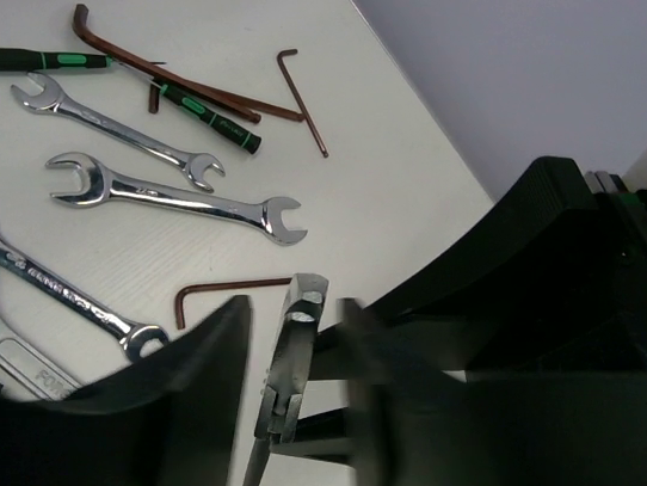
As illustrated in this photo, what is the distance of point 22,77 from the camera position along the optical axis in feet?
1.14

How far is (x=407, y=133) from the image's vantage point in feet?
1.92

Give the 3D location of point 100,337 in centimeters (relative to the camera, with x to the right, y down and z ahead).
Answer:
(-16.0, 6.8, 32.9)

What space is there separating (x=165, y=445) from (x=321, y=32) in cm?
55.6

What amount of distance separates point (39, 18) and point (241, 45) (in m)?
0.18

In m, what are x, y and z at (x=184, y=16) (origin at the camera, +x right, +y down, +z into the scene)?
(-0.133, -0.218, 0.446)

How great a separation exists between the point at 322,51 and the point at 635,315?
19.90 inches

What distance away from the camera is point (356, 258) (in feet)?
1.58

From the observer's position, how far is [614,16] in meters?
0.50

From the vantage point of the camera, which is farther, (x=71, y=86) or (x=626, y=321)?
(x=71, y=86)

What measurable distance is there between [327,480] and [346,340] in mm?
325

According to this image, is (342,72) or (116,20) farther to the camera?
(342,72)

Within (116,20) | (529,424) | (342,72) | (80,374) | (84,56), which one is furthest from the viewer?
(342,72)

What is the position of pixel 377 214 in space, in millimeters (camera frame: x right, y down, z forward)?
(60, -31, 517)

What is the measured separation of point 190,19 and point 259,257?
0.24m

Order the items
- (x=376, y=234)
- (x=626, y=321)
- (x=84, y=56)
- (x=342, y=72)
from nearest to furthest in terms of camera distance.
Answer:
(x=626, y=321) → (x=84, y=56) → (x=376, y=234) → (x=342, y=72)

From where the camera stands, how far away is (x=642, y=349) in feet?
0.30

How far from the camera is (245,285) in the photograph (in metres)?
0.40

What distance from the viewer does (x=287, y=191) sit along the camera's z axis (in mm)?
456

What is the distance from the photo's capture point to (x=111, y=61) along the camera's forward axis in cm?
38.4

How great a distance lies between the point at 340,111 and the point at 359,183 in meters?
0.09

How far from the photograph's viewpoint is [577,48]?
0.54m
